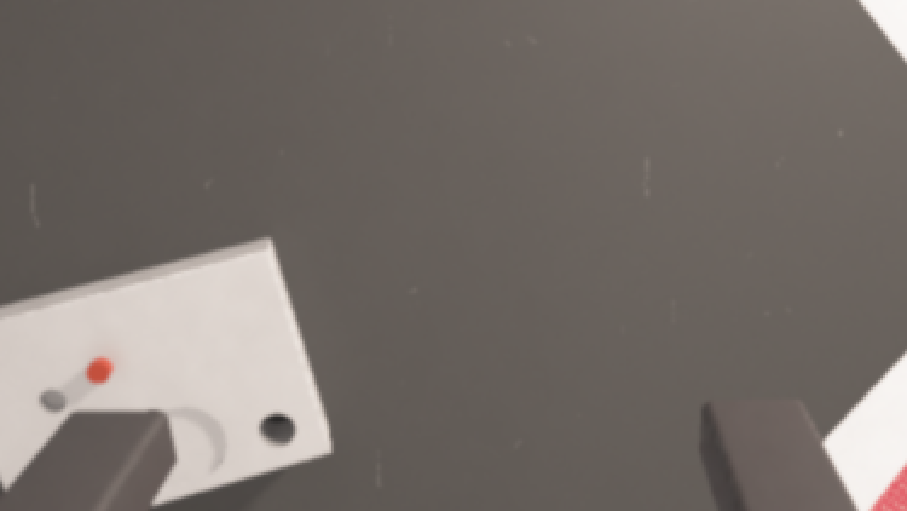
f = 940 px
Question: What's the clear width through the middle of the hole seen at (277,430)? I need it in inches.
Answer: 0.6

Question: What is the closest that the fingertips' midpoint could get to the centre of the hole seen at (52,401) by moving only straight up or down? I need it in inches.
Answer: 5.5

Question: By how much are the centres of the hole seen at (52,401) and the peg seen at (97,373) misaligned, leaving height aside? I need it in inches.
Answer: 0.9

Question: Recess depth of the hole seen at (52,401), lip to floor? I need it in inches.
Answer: 0.3

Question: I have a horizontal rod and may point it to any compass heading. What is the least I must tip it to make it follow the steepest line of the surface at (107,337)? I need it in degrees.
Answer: 0

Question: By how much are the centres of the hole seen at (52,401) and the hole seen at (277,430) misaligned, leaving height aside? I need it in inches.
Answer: 3.3

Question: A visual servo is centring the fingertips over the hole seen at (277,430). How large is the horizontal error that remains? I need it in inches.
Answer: 4.3

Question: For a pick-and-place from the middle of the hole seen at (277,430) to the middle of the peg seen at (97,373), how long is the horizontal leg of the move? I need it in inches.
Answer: 2.8

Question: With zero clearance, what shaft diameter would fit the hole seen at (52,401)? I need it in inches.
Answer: 0.4

